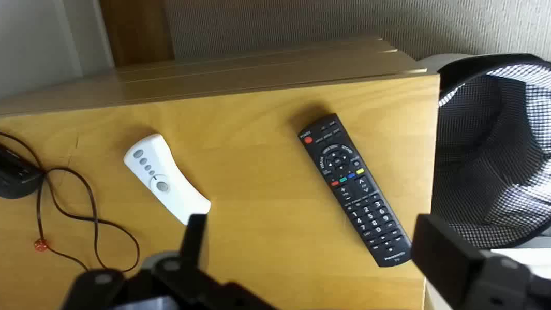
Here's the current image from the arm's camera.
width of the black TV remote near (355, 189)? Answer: About 4.9 cm, judging by the image.
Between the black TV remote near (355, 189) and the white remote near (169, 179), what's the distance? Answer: Estimated: 23.3 cm.
